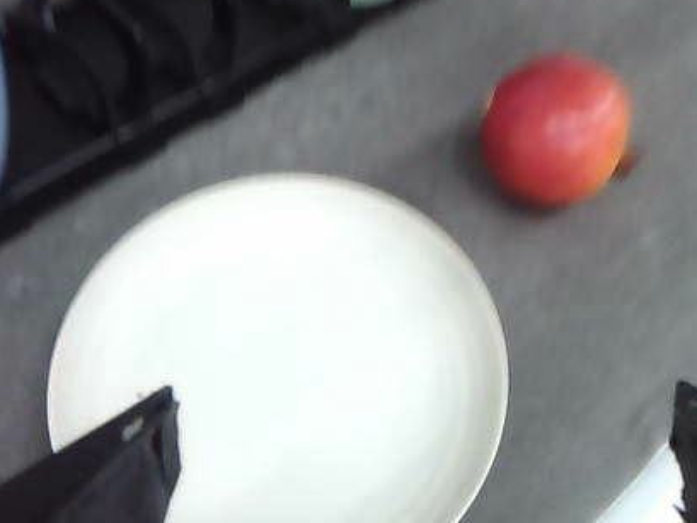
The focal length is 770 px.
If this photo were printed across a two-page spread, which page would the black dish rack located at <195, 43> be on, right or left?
Left
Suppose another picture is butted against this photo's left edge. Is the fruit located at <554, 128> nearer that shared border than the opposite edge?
No
